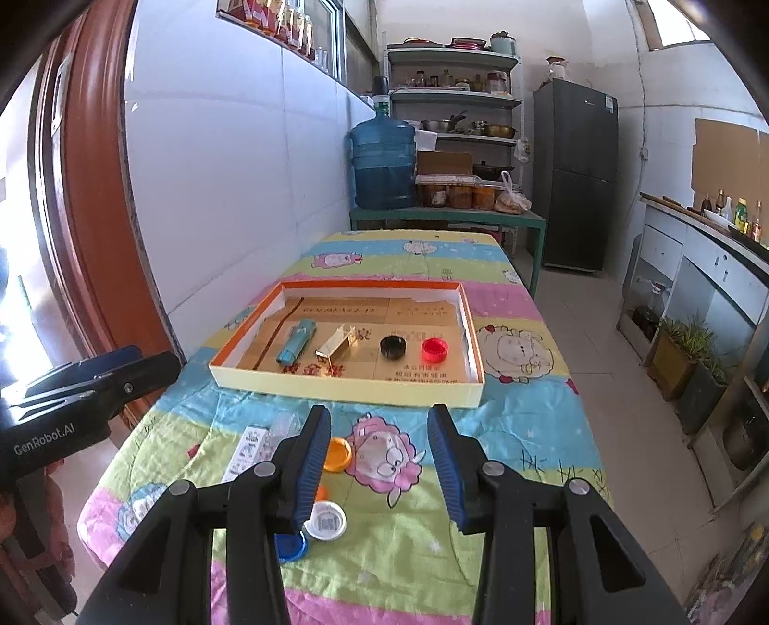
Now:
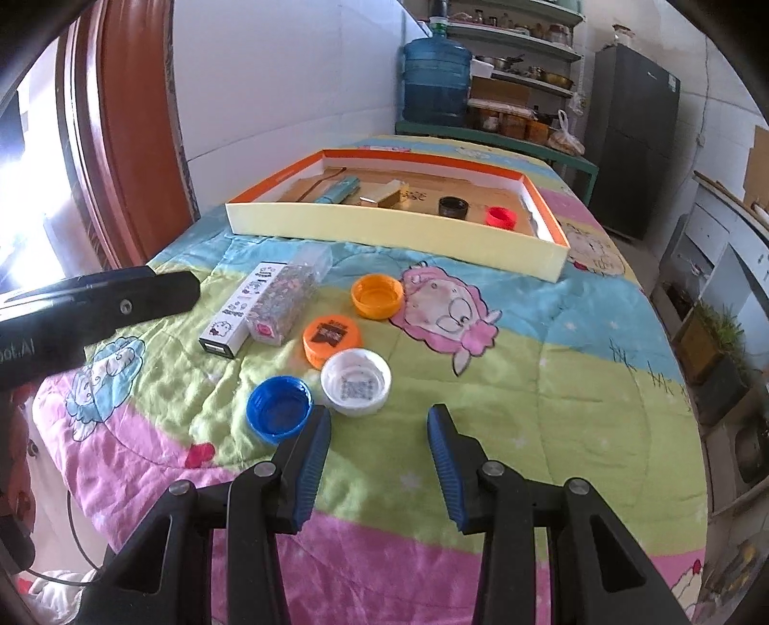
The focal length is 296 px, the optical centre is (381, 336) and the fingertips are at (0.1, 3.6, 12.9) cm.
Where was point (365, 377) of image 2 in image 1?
[331, 515]
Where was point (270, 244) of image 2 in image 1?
[251, 405]
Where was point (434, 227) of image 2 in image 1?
[372, 388]
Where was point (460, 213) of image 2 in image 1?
[398, 352]
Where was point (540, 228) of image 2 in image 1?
[469, 351]
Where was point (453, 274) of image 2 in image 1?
[391, 422]
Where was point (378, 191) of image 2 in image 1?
[329, 342]
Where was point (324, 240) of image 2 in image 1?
[292, 398]
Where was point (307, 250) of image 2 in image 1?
[281, 415]
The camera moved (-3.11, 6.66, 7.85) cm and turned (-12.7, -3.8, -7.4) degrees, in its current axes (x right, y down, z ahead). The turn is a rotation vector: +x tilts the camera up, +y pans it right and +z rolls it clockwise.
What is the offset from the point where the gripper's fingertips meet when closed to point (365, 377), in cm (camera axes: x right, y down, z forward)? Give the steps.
Same point in image 1: (331, 515)
Lens distortion: too large to triangulate
Depth by eye ≈ 13.7 cm
Right of the camera = (x − centre x) × depth ÷ focal length = (365 − 381) × 13.7 ÷ 296 = -0.7 cm
Down from the camera = (y − centre y) × depth ÷ focal length = (377 − 336) × 13.7 ÷ 296 = 1.9 cm
Offset = (right, down, depth) − fingertips = (-0.7, 1.9, 13.7) − (0.1, 3.6, 12.9) = (-0.8, -1.7, 0.8) cm
Between the fingers? maybe
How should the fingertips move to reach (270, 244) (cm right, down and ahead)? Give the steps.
Same point in image 1: (251, 405)
Lens distortion: too large to triangulate
Depth by eye ≈ 23.0 cm
Right of the camera ≈ -9.4 cm
Down from the camera ≈ -7.7 cm
Offset = (right, down, depth) − fingertips = (-9.4, -7.7, 23.0) − (0.1, 3.6, 12.9) = (-9.5, -11.3, 10.1) cm
Between the fingers? no
